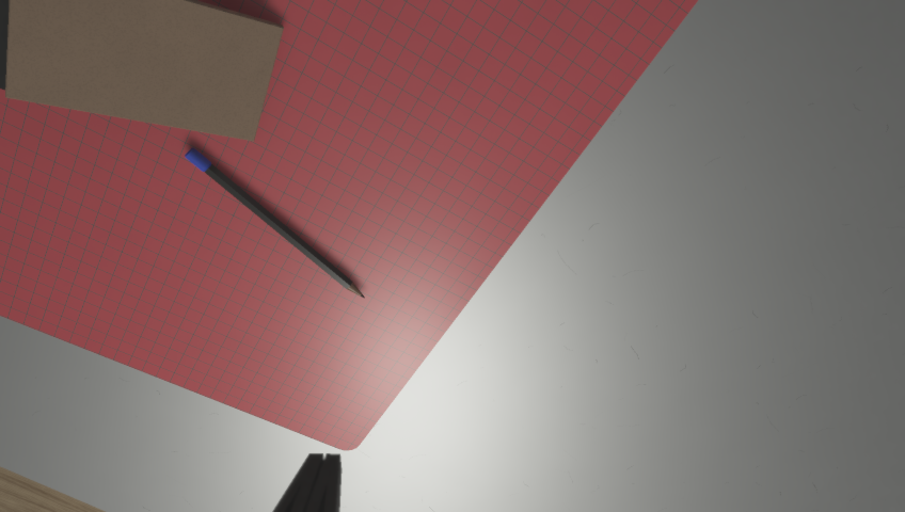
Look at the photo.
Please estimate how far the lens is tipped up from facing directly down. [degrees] 31°
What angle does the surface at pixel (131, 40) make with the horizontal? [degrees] 25°
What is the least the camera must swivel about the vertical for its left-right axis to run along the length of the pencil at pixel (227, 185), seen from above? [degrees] 48°
